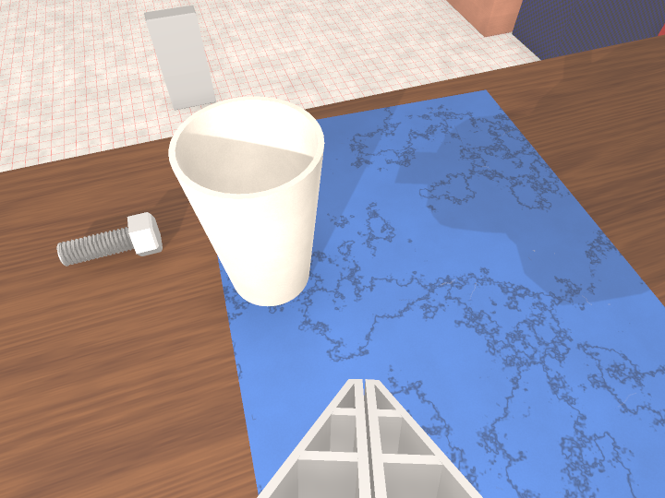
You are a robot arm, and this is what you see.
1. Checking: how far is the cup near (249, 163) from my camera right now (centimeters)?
26.0
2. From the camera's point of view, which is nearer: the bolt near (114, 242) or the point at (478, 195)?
bolt near (114, 242)
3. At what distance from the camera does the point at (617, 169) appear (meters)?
0.360
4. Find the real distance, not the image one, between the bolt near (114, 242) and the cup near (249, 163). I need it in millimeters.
107
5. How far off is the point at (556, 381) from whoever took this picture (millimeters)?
257
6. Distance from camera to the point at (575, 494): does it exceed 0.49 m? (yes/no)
No
